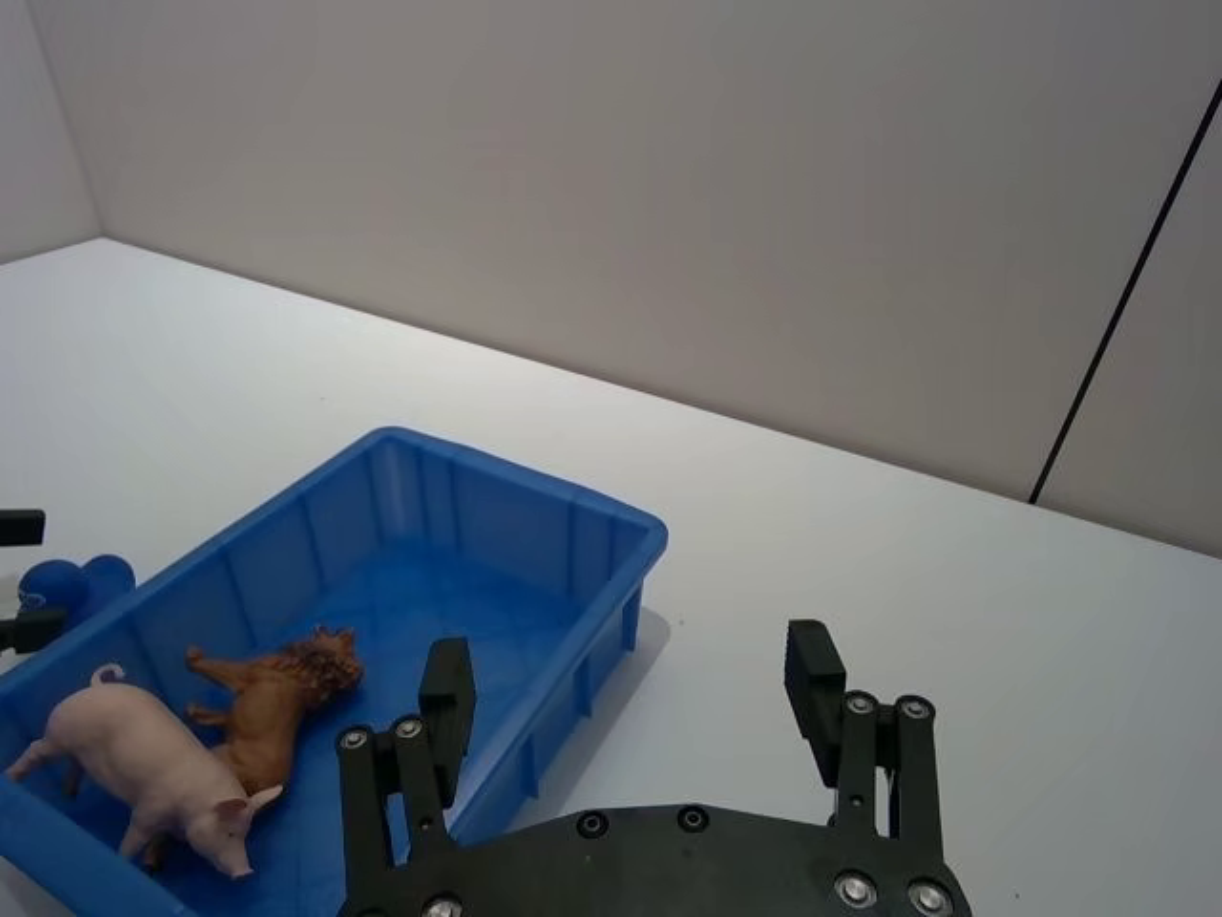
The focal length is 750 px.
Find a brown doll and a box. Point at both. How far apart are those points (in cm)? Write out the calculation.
Brown doll: pixel (270, 698), depth ≈ 31.3 cm
Box: pixel (575, 512), depth ≈ 37.6 cm
Offset across the image ≈ 14.5 cm
Depth offset = 37.6 - 31.3 = 6.3 cm
Straight-line distance = sqrt(offset across the image^2 + depth offset^2) = sqrt(14.5^2 + 6.3^2) = 15.8 cm
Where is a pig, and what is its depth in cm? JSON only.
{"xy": [144, 763], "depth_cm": 26.3}
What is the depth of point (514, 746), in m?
0.27
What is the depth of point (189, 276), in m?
0.74
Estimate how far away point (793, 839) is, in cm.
10.8
